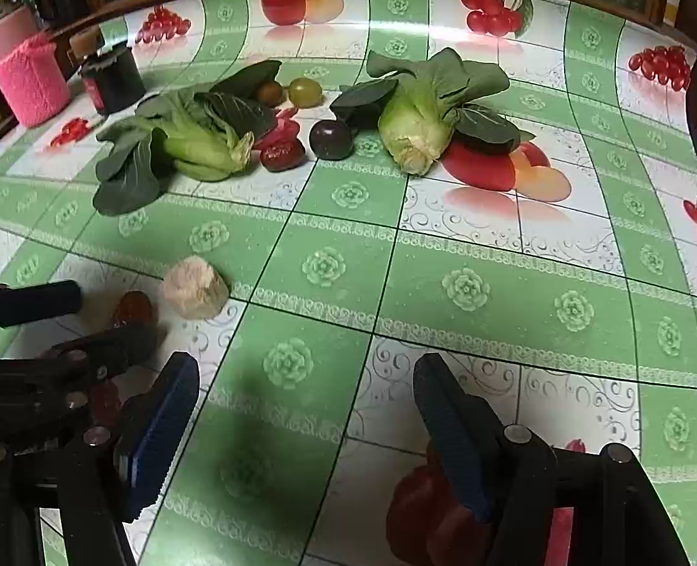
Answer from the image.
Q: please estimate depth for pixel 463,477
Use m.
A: 0.077 m.
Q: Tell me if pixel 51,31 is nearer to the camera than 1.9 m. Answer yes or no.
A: yes
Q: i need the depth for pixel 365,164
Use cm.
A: Depth: 22.9 cm.
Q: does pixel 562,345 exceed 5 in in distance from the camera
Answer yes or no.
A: yes
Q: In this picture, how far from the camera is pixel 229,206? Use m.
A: Somewhere near 0.210 m.
